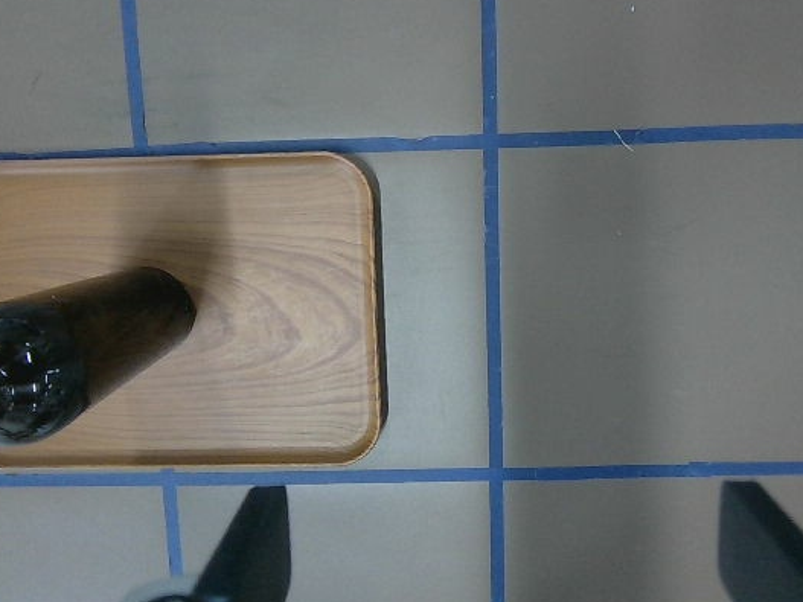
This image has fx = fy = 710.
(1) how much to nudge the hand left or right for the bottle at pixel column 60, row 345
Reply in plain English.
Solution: 8.1 in to the left.
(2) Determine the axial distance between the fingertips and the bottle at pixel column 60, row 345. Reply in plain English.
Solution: Something like 7.5 in.
